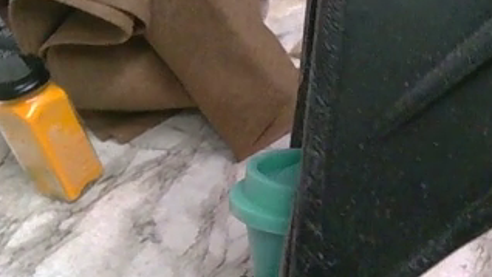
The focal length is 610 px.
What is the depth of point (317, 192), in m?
0.100
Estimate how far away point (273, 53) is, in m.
0.439
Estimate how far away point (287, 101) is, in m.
0.446
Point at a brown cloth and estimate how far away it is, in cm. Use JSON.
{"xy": [144, 17], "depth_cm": 42.4}
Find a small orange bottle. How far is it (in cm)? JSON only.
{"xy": [34, 113], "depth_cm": 41.8}
